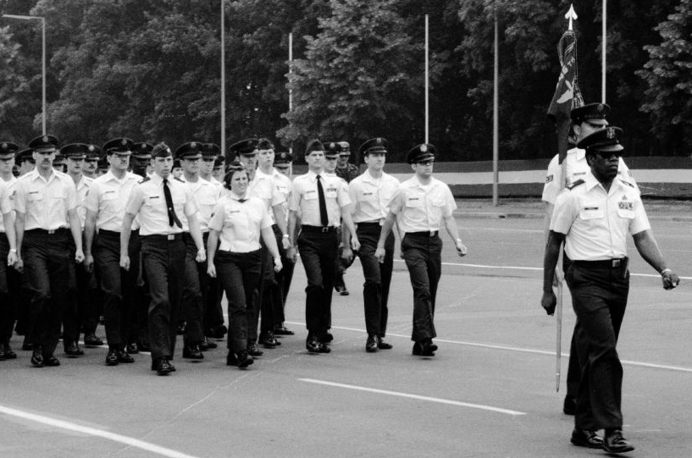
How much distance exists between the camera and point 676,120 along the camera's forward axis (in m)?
46.8

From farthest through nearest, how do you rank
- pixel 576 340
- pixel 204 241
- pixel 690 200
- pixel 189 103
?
pixel 189 103 → pixel 690 200 → pixel 204 241 → pixel 576 340

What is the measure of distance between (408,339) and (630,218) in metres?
6.42

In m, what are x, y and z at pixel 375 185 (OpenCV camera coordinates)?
(0.31, -0.45, 15.44)

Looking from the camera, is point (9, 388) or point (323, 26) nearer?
point (9, 388)

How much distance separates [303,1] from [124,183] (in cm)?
5226

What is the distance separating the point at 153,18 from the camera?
7234cm

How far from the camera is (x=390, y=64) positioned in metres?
57.5

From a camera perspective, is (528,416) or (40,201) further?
(40,201)

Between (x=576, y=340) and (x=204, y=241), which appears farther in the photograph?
(x=204, y=241)

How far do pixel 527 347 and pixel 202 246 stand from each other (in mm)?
3421

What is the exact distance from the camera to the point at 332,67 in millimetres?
57325

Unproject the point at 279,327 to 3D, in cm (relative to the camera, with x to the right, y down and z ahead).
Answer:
(-73, 109, 1637)

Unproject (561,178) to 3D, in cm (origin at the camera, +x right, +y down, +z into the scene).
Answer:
(185, -44, 1292)

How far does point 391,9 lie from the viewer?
193 ft

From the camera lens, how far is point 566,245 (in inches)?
396

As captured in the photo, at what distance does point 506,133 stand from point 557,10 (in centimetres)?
632

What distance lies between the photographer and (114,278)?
14.5m

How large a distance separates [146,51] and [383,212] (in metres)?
59.0

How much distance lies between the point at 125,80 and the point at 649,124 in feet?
102

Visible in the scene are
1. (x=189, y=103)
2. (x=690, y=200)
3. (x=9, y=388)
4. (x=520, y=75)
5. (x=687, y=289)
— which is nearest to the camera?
(x=9, y=388)

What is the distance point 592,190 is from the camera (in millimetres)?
9873

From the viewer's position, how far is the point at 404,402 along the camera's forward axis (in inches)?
447
